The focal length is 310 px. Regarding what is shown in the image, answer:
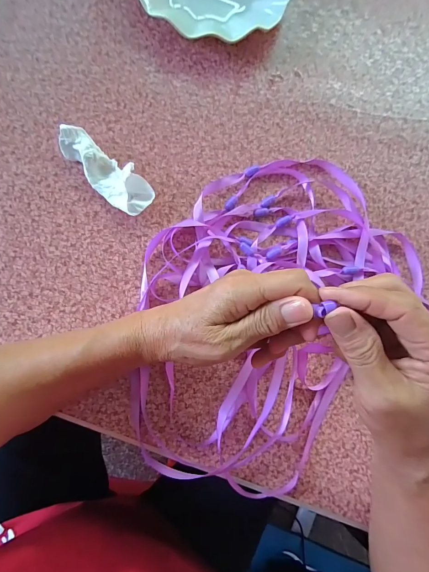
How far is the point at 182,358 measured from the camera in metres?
0.218

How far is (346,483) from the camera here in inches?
11.92

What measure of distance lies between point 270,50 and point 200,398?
39.1cm

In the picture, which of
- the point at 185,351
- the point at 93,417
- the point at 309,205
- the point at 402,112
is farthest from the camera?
the point at 402,112

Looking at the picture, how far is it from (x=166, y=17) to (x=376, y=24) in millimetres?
252

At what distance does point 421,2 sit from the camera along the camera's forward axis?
15.89 inches

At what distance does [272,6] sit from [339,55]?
0.093 metres

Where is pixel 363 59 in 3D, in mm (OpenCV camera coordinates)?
(173, -264, 380)

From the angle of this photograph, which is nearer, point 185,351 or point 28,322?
point 185,351

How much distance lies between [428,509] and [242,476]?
0.473 ft

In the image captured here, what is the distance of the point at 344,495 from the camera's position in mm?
301

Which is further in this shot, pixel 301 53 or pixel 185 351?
pixel 301 53

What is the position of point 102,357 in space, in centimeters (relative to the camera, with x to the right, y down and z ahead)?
(-8.4, 5.4, 22.3)

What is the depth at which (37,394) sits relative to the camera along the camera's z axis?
226 mm

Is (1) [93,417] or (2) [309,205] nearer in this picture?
(1) [93,417]

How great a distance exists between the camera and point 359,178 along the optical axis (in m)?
0.357

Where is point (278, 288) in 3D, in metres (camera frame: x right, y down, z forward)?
(0.040, 0.002, 0.196)

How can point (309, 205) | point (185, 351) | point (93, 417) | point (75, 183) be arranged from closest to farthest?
point (185, 351)
point (93, 417)
point (75, 183)
point (309, 205)

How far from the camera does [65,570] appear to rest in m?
0.207

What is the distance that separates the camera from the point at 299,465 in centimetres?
29.7

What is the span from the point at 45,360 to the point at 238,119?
30.9 centimetres

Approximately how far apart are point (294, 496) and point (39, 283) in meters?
0.321

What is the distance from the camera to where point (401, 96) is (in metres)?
0.380
